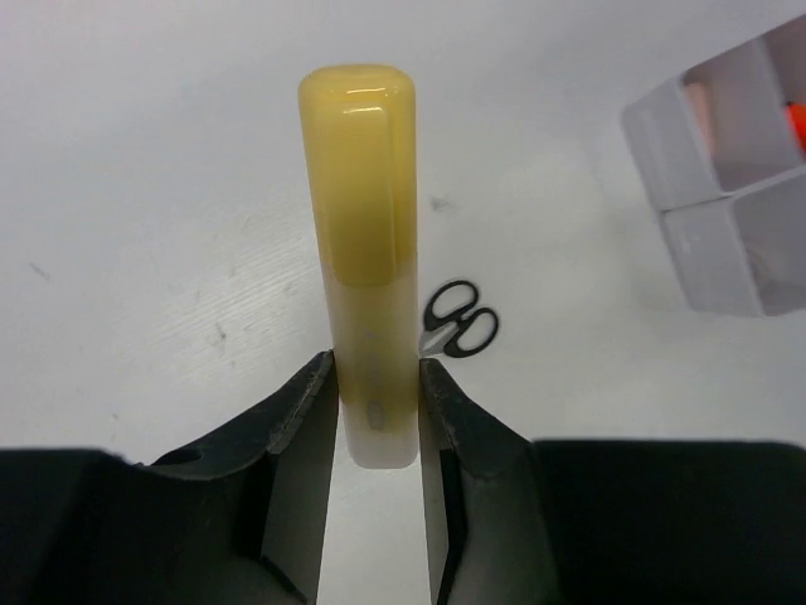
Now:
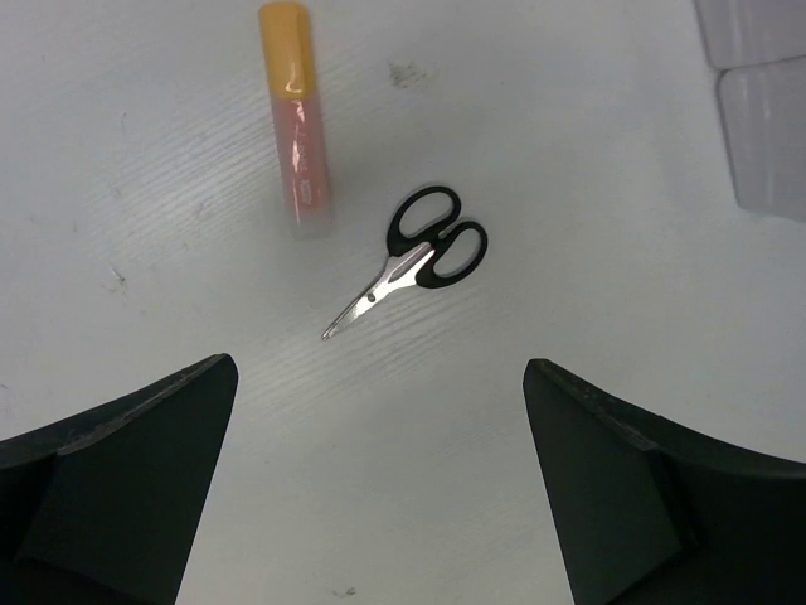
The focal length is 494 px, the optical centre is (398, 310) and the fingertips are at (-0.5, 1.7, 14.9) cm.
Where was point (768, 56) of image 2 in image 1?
[690, 201]
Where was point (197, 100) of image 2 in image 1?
[298, 212]
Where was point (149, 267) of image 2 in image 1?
[244, 328]
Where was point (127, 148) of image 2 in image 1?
[245, 241]
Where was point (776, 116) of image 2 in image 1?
[698, 243]
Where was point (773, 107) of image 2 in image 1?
[695, 237]
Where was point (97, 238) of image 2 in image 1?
[211, 304]
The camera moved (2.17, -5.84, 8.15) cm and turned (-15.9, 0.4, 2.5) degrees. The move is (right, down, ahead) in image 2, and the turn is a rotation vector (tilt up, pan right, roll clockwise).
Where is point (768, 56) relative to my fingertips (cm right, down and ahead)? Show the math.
In image 1: (690, 201)
Lens distortion: small
With the camera's turn undone = (690, 201) rotated by (15.9, -0.4, -2.5) degrees = (709, 30)
Shift in x = 709 - 768 = -59 px
Pixels from centre = 709 - 398 = 311 px
Depth = (focal length · move right - pixels from centre · move ahead) / shift = (494 · 2.17 - 311 · 8.15) / (-59) = (1071.98 - 2534.65) / (-59) = -1462.67 / (-59) = 24.8 cm
Right of the camera ≈ 18.9 cm
Down from the camera ≈ -13.0 cm
Offset = (right, down, depth) - fingertips = (18.9, -13.0, 24.8) - (-0.5, 1.7, 14.9) = (19.4, -14.7, 9.9) cm
If I closed now, would that point be between the fingertips? no
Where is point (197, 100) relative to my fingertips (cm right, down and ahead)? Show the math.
In image 1: (298, 212)
Lens distortion: small
With the camera's turn undone = (298, 212) rotated by (15.9, -0.4, -2.5) degrees = (276, 62)
Shift in x = 276 - 197 = 79 px
Pixels from centre = 276 - 398 = -122 px
Depth = (focal length · move right - pixels from centre · move ahead) / shift = (494 · 2.17 - (-122) · 8.15) / 79 = (1071.98 - (-994.3)) / 79 = 2066.28 / 79 = 26.2 cm
Right of the camera ≈ -10.8 cm
Down from the camera ≈ -11.2 cm
Offset = (right, down, depth) - fingertips = (-10.8, -11.2, 26.2) - (-0.5, 1.7, 14.9) = (-10.3, -12.9, 11.3) cm
If I closed now, would that point be between the fingertips? no
